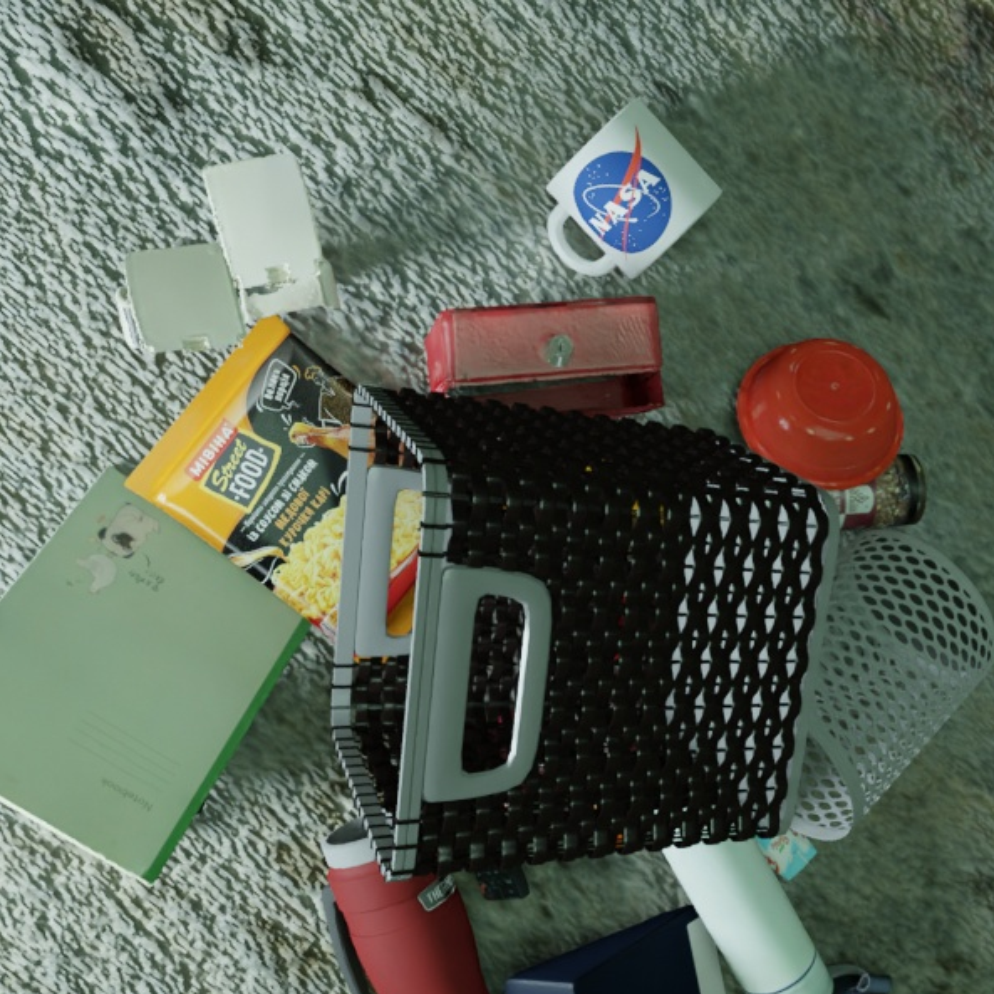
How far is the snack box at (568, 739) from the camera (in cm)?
113.8
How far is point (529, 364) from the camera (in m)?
1.05
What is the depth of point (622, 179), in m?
1.07
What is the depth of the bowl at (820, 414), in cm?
114.9
